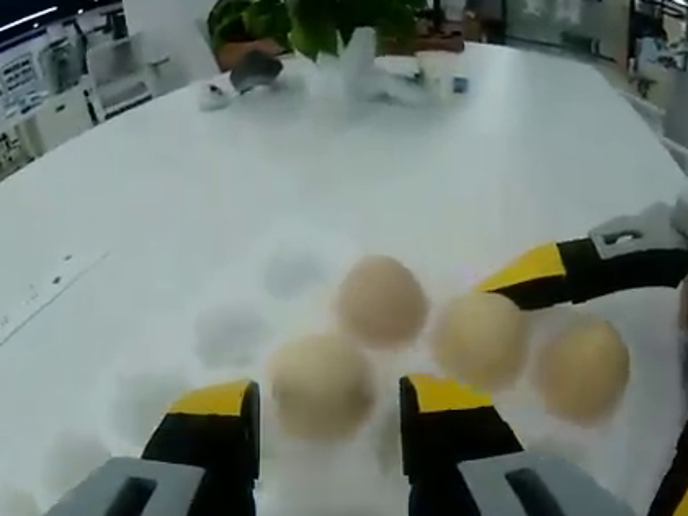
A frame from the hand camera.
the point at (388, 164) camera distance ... 0.354 m
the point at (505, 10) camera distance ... 4.215 m
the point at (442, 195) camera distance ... 0.302 m
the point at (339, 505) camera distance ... 0.100 m
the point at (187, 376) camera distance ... 0.142 m
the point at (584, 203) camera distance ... 0.278 m
